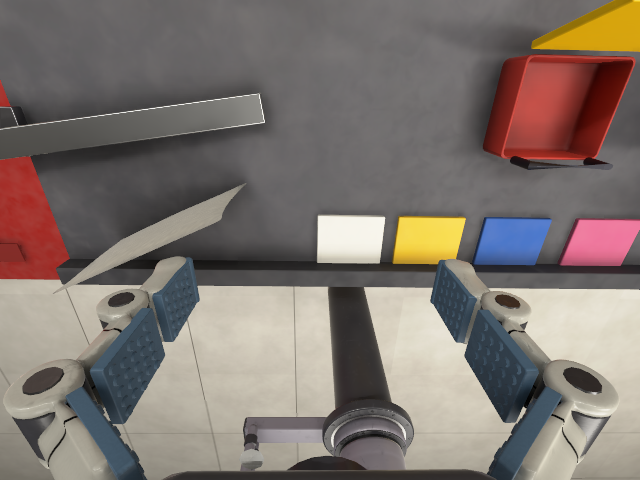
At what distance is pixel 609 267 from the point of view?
492mm

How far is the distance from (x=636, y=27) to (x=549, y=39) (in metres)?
0.061

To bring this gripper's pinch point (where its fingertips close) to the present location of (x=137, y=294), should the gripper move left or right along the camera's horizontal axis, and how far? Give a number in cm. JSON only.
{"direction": "left", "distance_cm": 6.1}

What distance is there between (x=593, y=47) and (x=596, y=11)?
89 mm

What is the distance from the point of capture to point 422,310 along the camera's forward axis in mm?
1576

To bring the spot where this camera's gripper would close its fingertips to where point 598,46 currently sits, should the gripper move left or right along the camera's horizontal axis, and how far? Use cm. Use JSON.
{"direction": "right", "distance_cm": 28.4}

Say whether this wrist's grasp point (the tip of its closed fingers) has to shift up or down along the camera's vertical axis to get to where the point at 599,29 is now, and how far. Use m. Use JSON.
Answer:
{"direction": "up", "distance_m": 0.202}

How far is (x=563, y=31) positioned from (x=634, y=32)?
59 mm

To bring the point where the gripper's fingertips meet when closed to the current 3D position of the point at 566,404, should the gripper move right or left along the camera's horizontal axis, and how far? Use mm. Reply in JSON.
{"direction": "right", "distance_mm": 60}

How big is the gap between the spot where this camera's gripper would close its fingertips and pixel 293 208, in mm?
322

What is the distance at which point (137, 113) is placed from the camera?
0.370 m

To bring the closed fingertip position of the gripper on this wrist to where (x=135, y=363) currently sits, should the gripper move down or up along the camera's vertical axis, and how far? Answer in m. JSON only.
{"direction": "down", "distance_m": 0.020}

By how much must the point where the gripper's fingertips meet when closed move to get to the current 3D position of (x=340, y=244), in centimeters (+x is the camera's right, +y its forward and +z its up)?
(3.3, 33.2, 1.1)

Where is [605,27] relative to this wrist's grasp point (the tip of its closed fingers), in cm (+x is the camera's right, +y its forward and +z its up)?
(24.8, 12.6, 20.1)

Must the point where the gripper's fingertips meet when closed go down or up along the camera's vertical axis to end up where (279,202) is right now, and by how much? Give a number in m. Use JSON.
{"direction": "up", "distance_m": 0.072}

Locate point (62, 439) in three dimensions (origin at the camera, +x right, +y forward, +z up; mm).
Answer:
(-57, 68, -44)

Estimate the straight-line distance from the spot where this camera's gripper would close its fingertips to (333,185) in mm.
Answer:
315

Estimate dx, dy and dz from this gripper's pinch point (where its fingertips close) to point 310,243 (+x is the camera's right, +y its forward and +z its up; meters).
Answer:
(-0.013, 0.340, 0.012)

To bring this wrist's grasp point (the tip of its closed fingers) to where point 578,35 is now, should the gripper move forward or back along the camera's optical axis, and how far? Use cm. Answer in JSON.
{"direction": "forward", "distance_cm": 14.5}

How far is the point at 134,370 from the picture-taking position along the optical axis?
92mm
